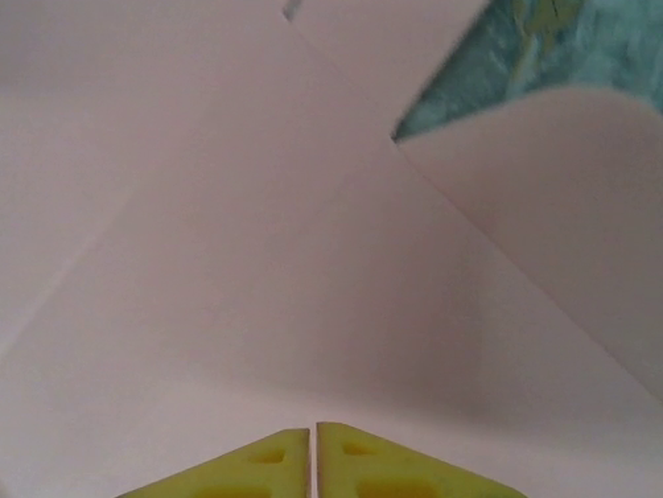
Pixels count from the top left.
From where the camera stands, is pixel (650, 64) or pixel (243, 440) closer?
=> pixel (650, 64)
At what distance from the camera does the pink card located at (280, 242) appear? A rough figure will do.
=> approx. 127 millimeters
Checking: how far is the pink card located at (280, 242) from pixel (410, 126)? A rough figure will do.
=> approx. 41 millimeters
distance camera pixel (410, 126)
A rough figure will do.
=> approx. 120 millimeters
Pixel (473, 284): less than 60 millimeters from camera? Reply YES or NO.
=> NO
